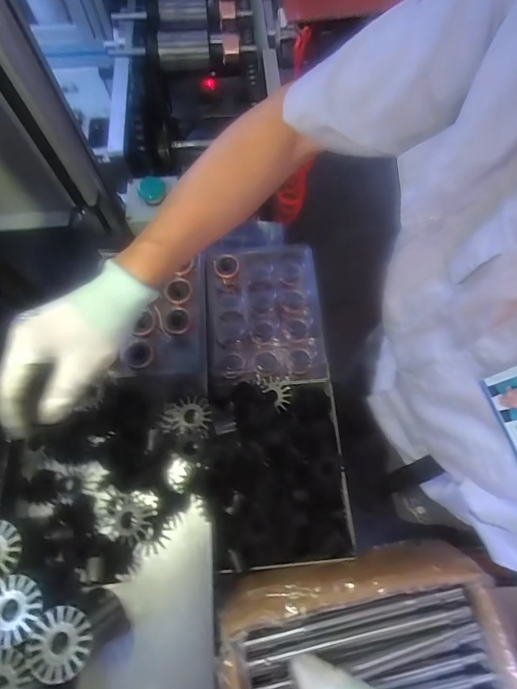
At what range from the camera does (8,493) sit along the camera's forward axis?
45.9 cm

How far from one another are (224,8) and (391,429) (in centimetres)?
73.1

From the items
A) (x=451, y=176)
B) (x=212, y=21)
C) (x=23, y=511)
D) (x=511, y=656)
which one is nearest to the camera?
(x=451, y=176)

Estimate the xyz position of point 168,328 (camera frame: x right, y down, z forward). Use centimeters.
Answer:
(-11.7, -2.2, 52.3)

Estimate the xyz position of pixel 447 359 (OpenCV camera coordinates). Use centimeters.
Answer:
(16.4, 1.2, 34.4)

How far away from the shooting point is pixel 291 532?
473mm

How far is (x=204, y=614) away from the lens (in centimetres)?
44.2

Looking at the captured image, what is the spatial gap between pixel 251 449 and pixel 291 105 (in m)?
0.361

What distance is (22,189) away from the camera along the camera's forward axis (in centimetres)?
57.1

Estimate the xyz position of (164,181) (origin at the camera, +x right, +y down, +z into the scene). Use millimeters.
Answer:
(-132, -230, 548)

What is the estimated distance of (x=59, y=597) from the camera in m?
0.429

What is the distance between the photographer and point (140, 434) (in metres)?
0.495

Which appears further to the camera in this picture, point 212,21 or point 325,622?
point 212,21

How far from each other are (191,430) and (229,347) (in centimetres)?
13.4

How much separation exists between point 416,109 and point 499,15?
67 mm

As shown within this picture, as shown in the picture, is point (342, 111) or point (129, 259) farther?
point (129, 259)

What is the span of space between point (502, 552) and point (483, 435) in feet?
0.407

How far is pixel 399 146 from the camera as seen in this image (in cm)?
29.6

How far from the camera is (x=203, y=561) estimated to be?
0.456 metres

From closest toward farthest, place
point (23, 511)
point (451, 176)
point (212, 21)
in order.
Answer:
point (451, 176)
point (23, 511)
point (212, 21)

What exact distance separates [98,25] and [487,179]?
904mm

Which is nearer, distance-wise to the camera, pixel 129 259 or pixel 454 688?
pixel 129 259

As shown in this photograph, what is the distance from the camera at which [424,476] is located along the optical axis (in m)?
0.457
